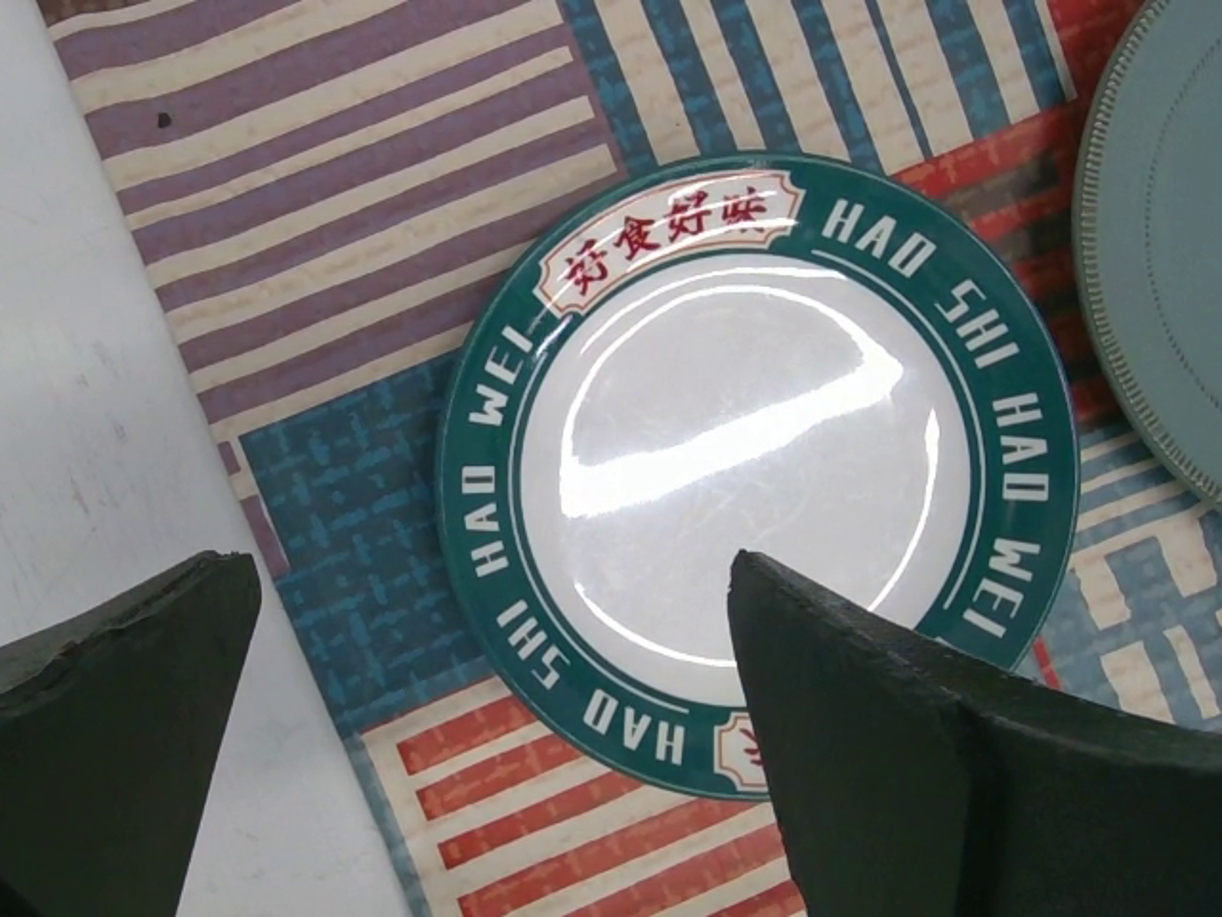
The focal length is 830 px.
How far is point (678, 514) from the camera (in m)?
0.271
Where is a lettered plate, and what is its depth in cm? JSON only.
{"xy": [760, 371], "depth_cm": 27.0}
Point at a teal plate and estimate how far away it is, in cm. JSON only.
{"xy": [1182, 224], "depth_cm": 26.8}
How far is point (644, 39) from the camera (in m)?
0.271
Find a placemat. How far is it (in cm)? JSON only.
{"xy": [350, 144], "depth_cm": 27.1}
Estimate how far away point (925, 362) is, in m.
0.269
